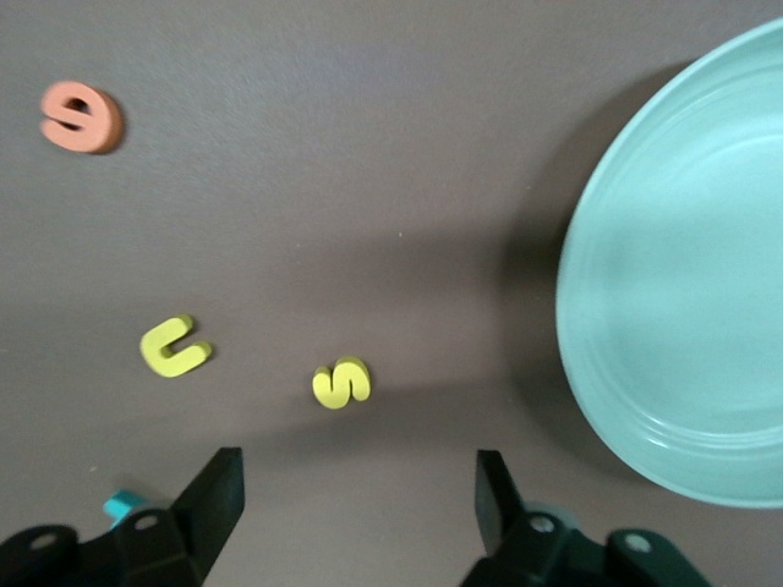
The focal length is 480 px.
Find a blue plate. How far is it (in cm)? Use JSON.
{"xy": [669, 278], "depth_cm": 20.4}
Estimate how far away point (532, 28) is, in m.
0.186
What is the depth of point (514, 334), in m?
0.214
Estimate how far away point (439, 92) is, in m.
0.191
